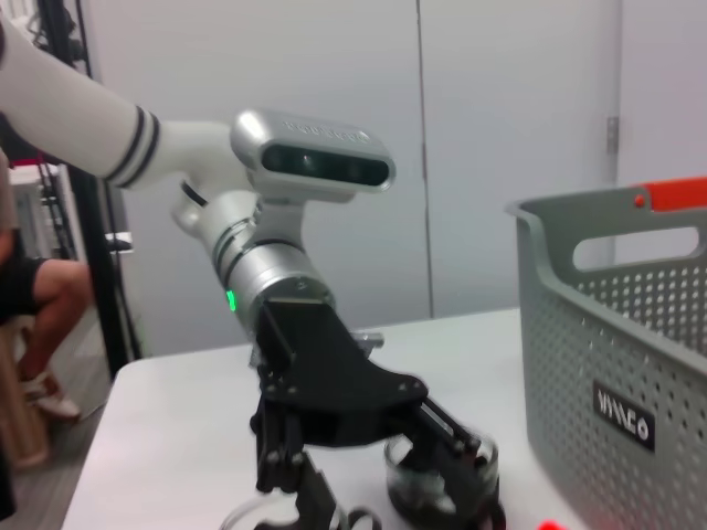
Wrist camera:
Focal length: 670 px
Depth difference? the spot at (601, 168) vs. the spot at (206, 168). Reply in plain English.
It's 16.0 inches deeper.
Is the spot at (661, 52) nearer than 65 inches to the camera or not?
Yes.
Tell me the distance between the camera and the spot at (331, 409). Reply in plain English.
Around 13.6 inches.
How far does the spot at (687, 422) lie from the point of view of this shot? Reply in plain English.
It's about 12.3 inches away.
